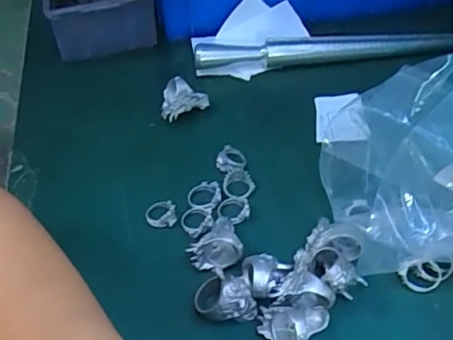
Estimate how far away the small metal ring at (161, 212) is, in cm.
36.5
